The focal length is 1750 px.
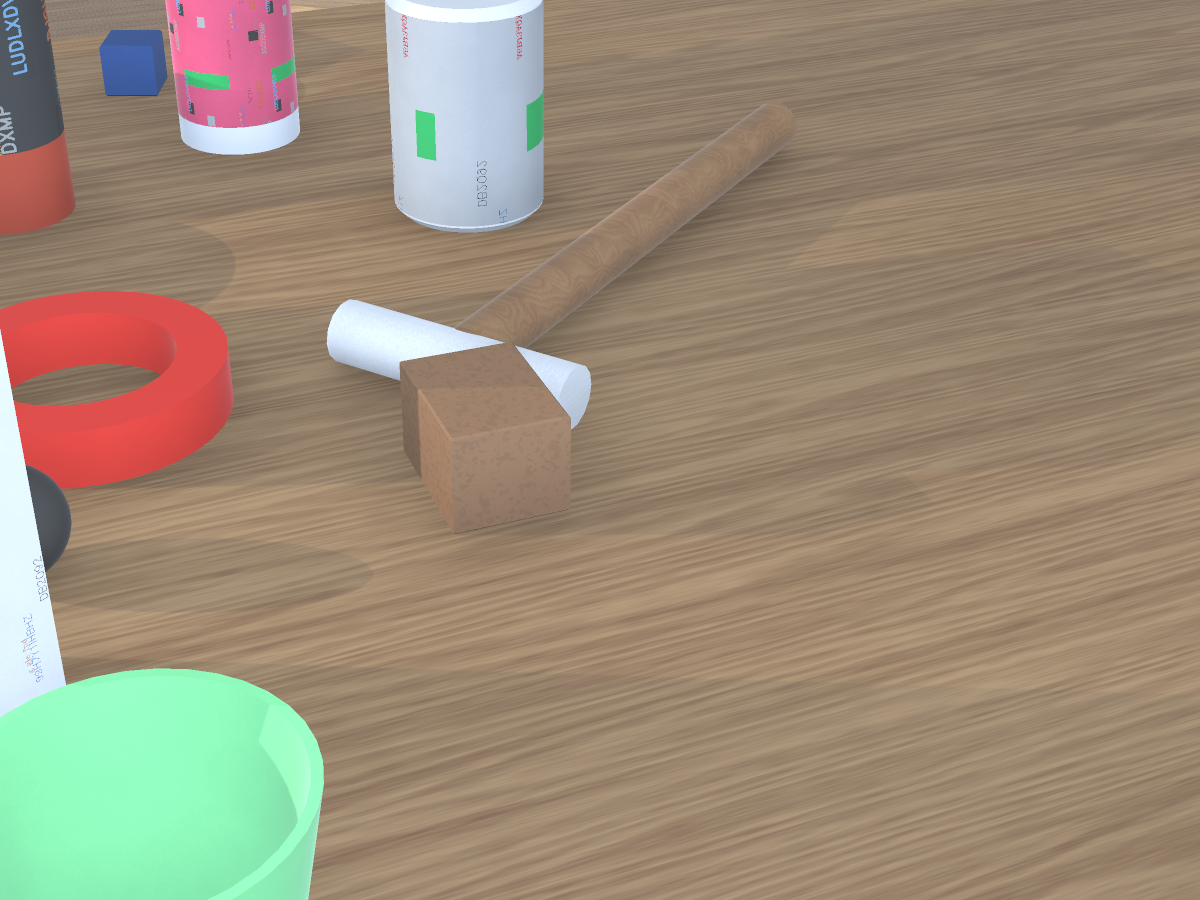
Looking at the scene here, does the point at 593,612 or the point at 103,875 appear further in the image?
the point at 593,612

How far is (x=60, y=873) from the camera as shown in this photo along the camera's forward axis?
0.438 metres

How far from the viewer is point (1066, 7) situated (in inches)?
45.86

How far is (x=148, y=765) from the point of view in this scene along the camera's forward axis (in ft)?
1.450

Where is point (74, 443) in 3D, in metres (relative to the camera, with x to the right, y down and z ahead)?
(-0.192, -0.002, 0.639)

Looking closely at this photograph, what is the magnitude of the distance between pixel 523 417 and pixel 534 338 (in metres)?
0.123

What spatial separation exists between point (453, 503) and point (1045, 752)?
21.9 cm

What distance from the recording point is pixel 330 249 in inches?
32.58

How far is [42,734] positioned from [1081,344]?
0.492 m

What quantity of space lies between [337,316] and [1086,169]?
1.415ft

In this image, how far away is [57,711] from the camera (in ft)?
1.401

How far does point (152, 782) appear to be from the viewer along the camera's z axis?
0.444 metres

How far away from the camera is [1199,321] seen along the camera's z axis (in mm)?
778

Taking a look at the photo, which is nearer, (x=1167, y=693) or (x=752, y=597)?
(x=1167, y=693)

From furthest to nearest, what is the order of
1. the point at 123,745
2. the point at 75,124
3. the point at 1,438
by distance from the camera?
the point at 75,124 → the point at 1,438 → the point at 123,745

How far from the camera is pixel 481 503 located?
0.624 m

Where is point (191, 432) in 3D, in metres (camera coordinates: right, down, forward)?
(-0.156, -0.007, 0.667)
